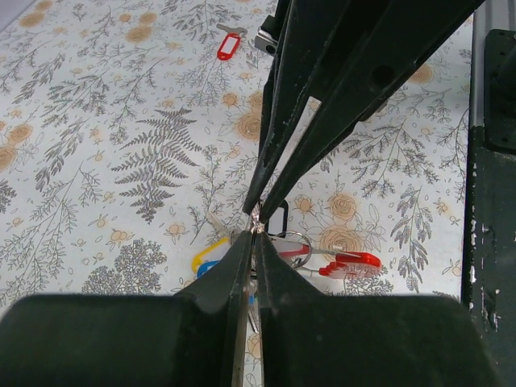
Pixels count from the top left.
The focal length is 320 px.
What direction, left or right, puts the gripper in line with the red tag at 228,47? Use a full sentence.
The side of the gripper that the red tag at 228,47 is on is the left.
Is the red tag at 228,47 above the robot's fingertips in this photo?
Yes.
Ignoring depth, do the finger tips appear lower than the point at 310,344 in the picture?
No.
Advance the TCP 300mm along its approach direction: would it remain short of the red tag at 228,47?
yes
